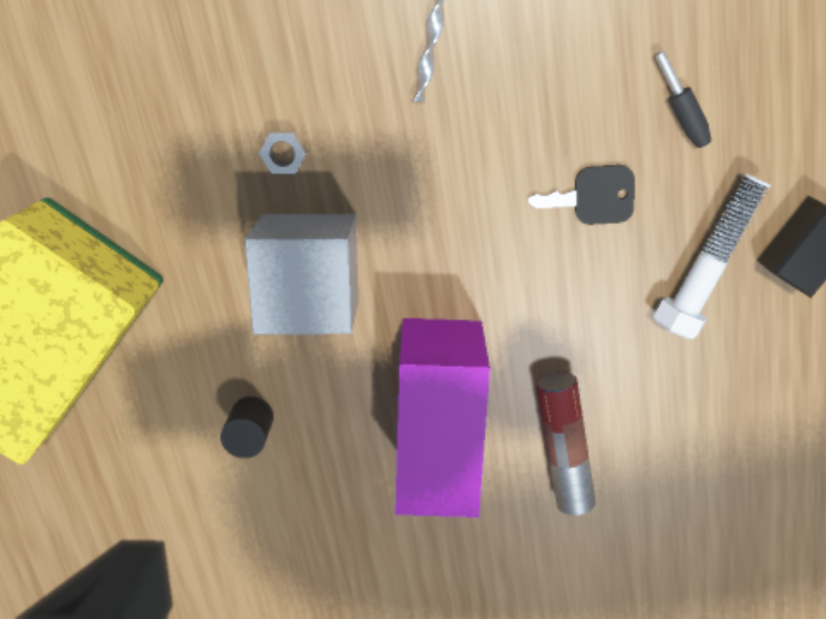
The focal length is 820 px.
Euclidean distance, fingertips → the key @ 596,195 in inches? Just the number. 10.1
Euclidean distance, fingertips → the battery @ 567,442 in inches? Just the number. 10.5
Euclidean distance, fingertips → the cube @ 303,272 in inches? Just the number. 8.8
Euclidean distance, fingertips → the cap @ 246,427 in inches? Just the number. 10.6
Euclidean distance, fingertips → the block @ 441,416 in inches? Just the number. 8.8
